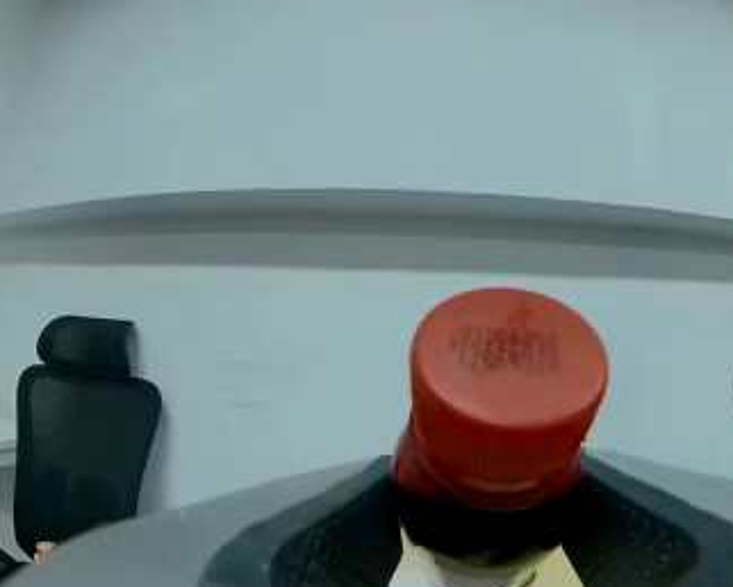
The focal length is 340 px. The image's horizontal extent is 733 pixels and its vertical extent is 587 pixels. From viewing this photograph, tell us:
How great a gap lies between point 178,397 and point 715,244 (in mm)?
1725

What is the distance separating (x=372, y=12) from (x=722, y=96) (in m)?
1.214

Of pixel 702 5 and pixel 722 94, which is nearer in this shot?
pixel 722 94

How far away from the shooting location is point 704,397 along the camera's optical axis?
0.670 metres

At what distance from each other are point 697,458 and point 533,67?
4.197ft

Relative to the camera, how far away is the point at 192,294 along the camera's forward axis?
40.14 inches

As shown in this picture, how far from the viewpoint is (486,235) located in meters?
0.880

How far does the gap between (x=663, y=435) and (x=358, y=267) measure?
0.993 meters

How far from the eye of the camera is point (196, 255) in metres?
1.037

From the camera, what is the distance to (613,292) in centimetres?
78.2

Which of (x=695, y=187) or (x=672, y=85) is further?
(x=672, y=85)

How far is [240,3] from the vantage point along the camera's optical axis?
40.41 inches

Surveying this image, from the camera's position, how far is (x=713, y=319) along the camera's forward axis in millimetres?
695

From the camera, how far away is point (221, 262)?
101.5 centimetres

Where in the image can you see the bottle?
(508, 387)

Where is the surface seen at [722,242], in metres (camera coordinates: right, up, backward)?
(1.129, 0.172, -0.718)

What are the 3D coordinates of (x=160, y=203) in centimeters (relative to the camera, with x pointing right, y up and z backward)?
(-60.5, 25.0, -97.8)
